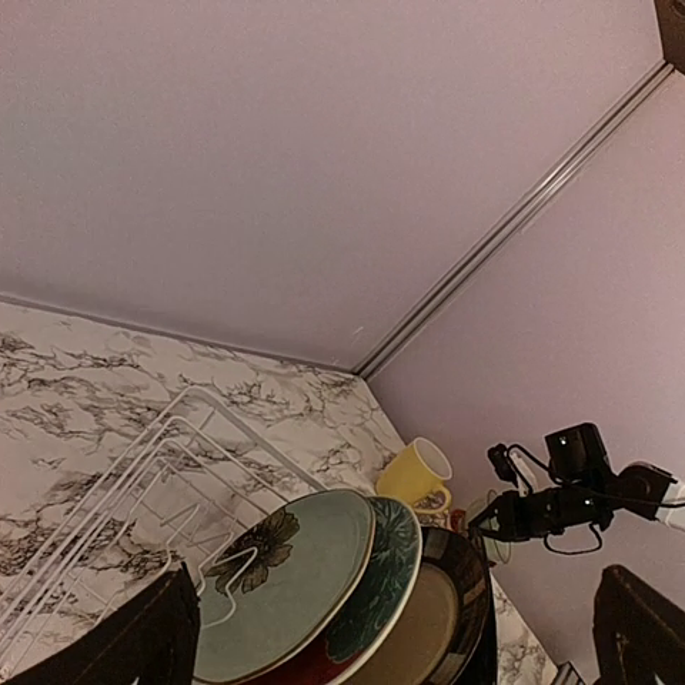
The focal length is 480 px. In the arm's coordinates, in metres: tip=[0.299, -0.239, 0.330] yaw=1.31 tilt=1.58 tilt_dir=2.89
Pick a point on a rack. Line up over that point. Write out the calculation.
Rack: at (189, 485)
Spot straight below the gripper: below the picture
Gap right in the picture ≈ -0.003 m
Gap up in the picture ≈ 0.313 m
Picture right, in the arm's axes = (cos(yaw), sin(yaw)) = (cos(1.31), sin(1.31)) = (0.258, 0.966)
Picture up, in the arm's axes = (-sin(yaw), cos(yaw)) = (-0.966, 0.258)
Move = gap right · picture right + gap up · picture up = -0.003 · (0.258, 0.966) + 0.313 · (-0.966, 0.258) = (-0.303, 0.078) m
New position = tip + move = (0.299, -0.239) + (-0.303, 0.078) = (-0.004, -0.161) m
Length of the move = √((-0.303)² + 0.078²) = 0.313 m
Already lined up (within 0.02 m)? 0.313 ≥ 0.02, so no
